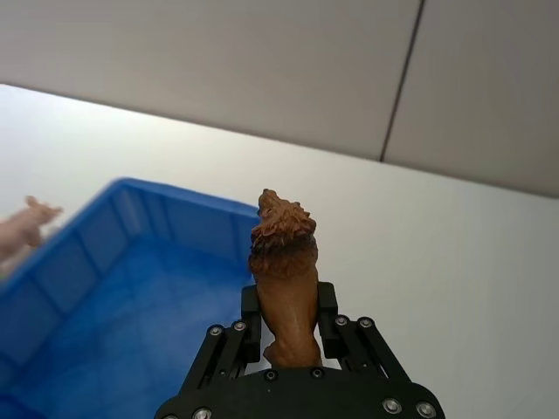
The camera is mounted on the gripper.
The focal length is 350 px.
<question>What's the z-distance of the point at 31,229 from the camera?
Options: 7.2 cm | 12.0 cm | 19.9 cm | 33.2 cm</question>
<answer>33.2 cm</answer>
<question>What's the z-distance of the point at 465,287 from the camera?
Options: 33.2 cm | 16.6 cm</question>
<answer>33.2 cm</answer>
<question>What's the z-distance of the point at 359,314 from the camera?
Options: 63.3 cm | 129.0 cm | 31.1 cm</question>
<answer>31.1 cm</answer>
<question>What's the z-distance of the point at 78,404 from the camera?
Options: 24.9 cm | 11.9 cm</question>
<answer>24.9 cm</answer>
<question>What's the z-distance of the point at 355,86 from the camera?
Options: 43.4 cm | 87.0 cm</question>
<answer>43.4 cm</answer>
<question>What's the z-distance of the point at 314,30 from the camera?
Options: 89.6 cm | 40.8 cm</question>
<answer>40.8 cm</answer>
